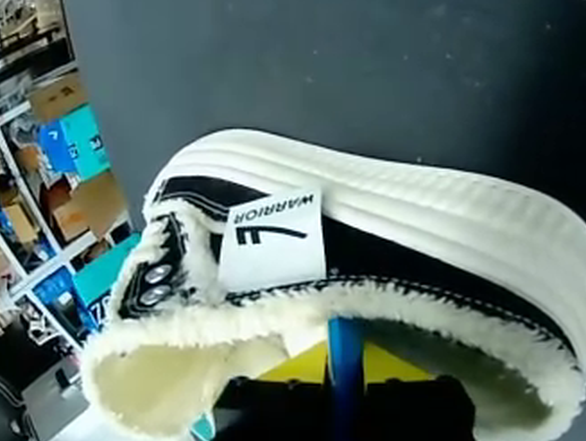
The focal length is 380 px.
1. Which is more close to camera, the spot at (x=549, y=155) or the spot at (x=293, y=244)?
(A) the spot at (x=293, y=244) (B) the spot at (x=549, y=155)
B
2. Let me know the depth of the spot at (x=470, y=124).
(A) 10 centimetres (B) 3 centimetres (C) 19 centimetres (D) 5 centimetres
A
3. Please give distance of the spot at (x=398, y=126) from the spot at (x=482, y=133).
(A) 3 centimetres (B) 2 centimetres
A
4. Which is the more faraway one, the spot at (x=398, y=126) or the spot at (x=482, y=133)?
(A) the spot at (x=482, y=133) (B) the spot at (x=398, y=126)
B
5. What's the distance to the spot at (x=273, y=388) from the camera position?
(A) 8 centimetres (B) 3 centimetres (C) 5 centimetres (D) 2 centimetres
A
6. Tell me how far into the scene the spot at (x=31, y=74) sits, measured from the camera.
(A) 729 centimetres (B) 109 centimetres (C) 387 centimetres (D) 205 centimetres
D
